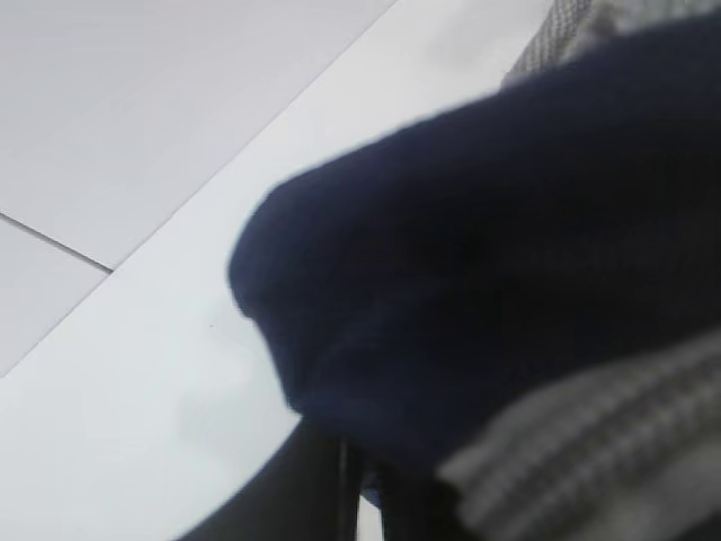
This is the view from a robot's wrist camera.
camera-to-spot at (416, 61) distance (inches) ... 14.7
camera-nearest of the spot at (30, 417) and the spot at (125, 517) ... spot at (125, 517)
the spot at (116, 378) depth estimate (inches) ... 15.1
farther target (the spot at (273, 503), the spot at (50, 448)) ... spot at (50, 448)
